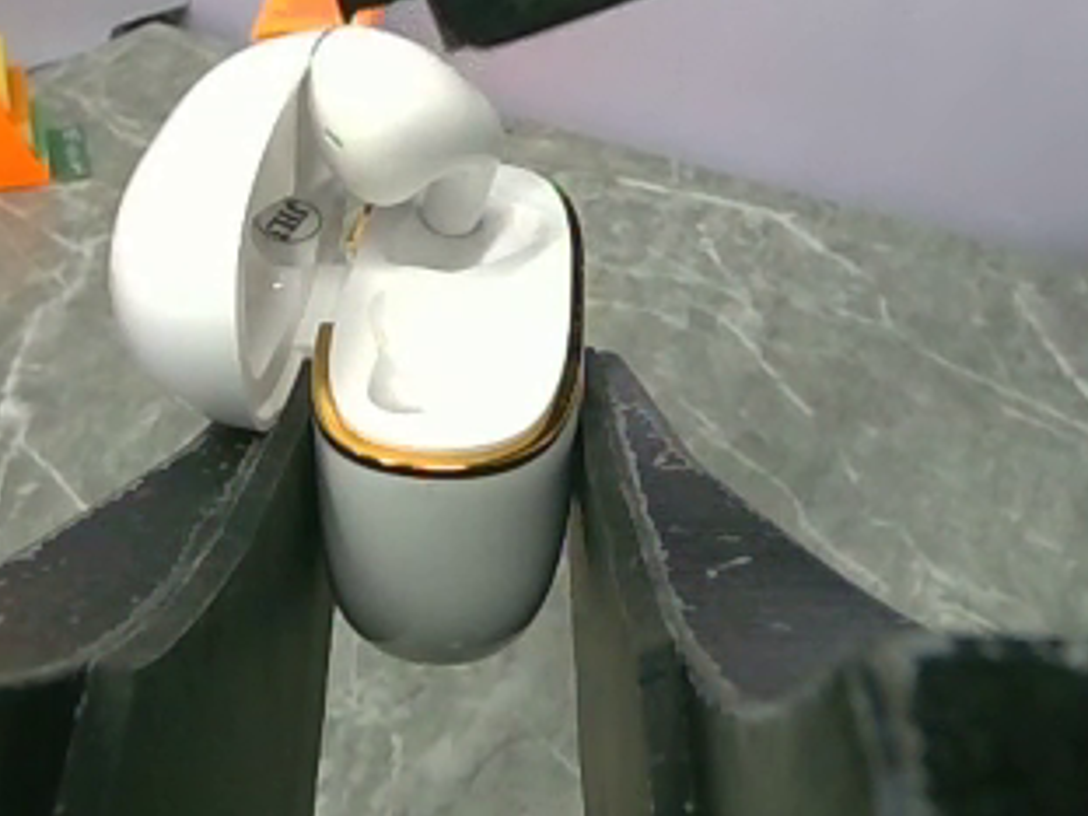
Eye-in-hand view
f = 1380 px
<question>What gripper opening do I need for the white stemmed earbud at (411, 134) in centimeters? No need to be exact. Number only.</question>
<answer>2</answer>
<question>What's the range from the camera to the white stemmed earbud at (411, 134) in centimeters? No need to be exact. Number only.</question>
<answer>13</answer>
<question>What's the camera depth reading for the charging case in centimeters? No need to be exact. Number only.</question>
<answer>11</answer>
